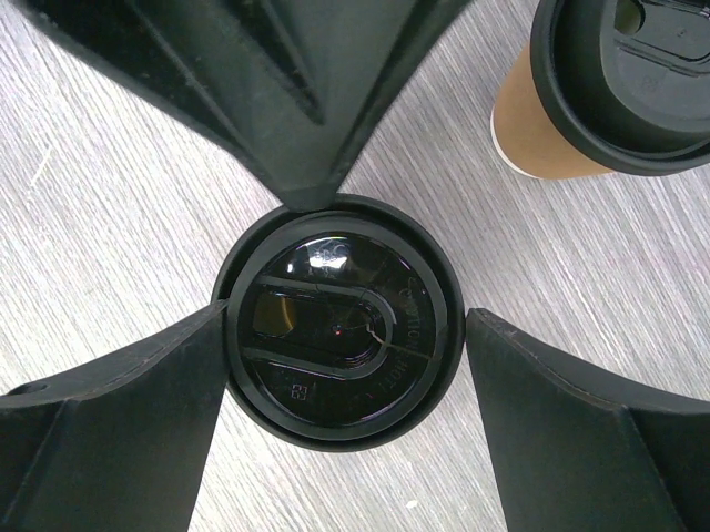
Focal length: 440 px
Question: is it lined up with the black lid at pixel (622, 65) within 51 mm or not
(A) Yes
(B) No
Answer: (B)

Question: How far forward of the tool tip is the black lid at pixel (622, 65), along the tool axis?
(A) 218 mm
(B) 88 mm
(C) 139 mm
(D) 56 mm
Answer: (D)

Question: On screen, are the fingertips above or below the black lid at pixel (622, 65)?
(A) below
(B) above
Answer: (A)

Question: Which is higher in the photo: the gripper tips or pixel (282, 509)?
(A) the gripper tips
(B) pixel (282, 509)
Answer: (A)

